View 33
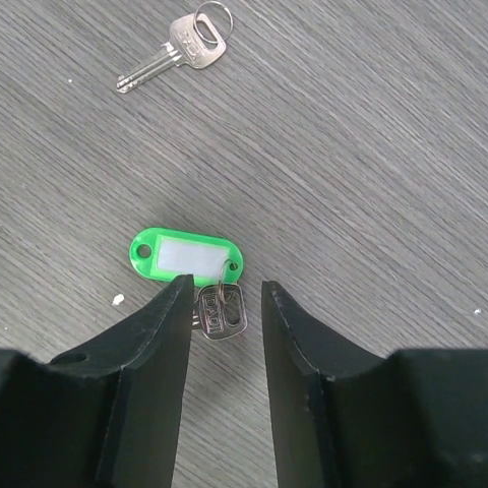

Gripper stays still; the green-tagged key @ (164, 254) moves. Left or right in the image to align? right
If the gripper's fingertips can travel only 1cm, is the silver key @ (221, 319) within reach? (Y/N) N
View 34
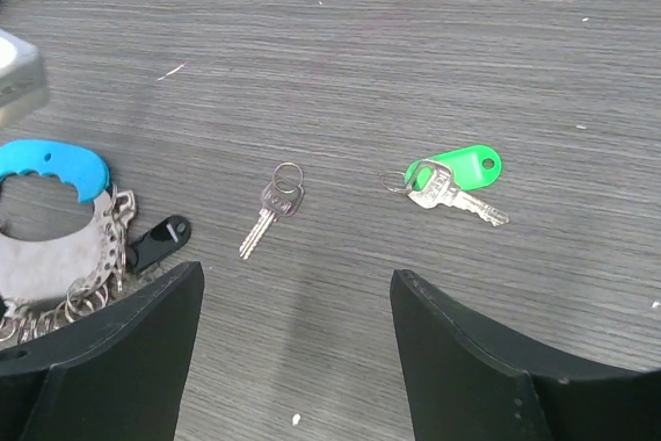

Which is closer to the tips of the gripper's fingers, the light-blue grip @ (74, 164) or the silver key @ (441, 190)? silver key
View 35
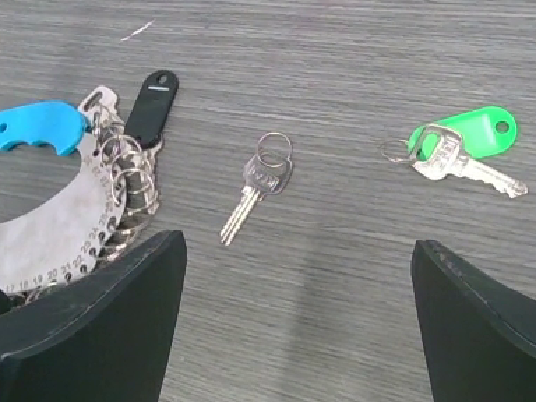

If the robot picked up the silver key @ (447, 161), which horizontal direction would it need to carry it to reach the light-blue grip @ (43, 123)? left
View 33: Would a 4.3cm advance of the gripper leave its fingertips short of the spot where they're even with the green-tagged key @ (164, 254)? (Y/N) N
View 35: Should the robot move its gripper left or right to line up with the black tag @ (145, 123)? left
